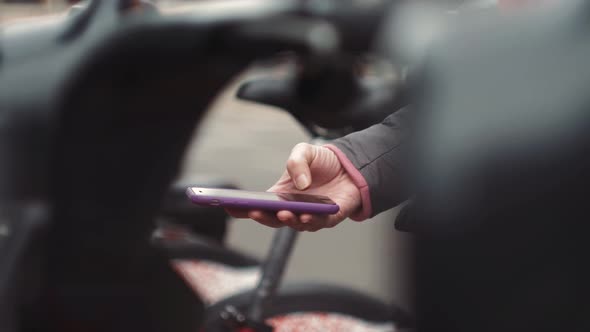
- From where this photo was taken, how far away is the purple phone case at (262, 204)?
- 130 cm
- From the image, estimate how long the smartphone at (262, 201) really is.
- 14 cm
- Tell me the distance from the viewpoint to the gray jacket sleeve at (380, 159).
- 137 cm
